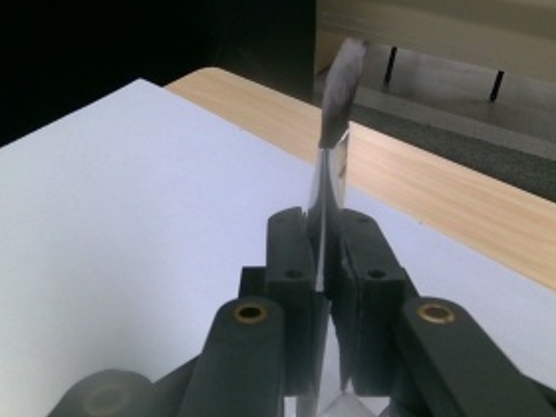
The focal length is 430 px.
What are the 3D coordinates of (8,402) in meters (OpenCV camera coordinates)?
(-0.156, 0.112, 0.246)

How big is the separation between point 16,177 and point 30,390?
0.765ft

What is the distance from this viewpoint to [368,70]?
75.52 inches

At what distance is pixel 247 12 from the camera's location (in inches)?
41.17

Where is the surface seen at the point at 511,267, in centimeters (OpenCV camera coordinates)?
(16.6, 4.2, 30.4)

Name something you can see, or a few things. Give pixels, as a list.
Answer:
- upright brush (334, 120)

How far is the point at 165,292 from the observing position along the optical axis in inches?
11.48

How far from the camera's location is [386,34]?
1.480 meters

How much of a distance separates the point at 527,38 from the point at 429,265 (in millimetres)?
1198

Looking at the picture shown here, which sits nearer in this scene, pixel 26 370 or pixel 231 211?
pixel 26 370

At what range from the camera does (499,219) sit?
33.7 centimetres

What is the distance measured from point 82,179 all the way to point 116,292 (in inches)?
5.81

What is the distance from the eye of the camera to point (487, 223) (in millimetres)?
335

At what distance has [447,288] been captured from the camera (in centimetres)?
27.0

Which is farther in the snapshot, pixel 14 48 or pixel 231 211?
pixel 14 48

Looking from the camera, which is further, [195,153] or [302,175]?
[195,153]

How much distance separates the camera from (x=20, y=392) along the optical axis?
0.821 feet

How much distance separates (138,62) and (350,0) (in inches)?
36.18
